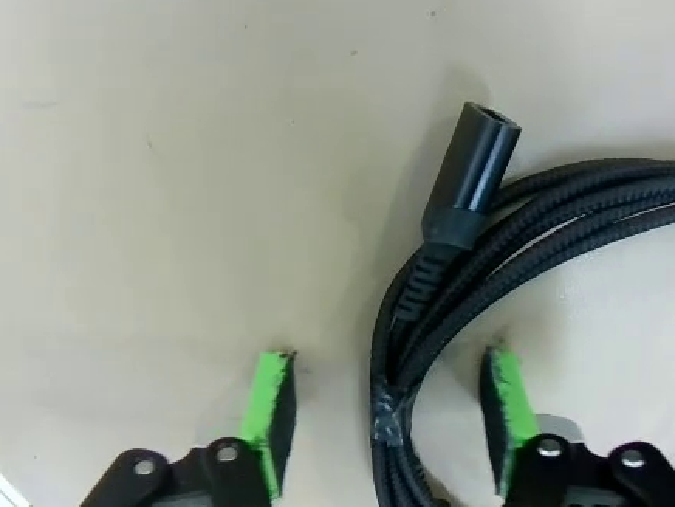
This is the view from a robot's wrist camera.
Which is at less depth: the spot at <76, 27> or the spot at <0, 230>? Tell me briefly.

The closer one is the spot at <76, 27>.

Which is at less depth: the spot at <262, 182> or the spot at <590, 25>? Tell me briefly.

The closer one is the spot at <590, 25>.

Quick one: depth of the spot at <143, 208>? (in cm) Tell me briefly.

It's roughly 14.7 cm from the lens.

